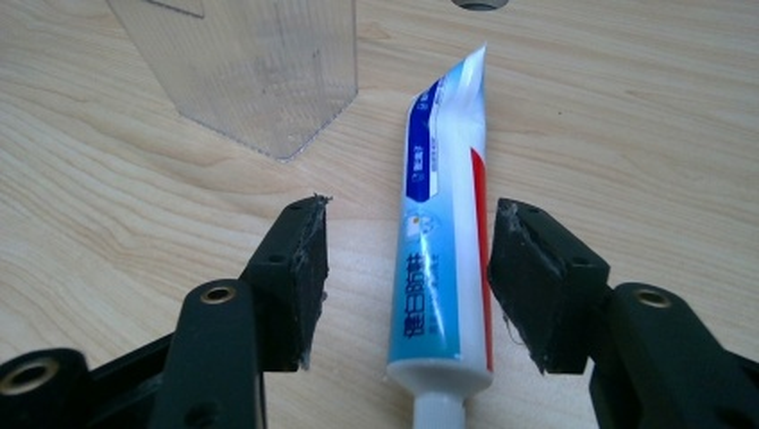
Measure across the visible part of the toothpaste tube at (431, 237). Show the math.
True size ≈ 3.6 cm
Opposite edges: (400, 237), (486, 237)
Apparent size = 486 - 400 = 86 px
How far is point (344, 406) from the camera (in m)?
0.151
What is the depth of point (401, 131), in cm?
24.0
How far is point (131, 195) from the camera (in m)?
0.221
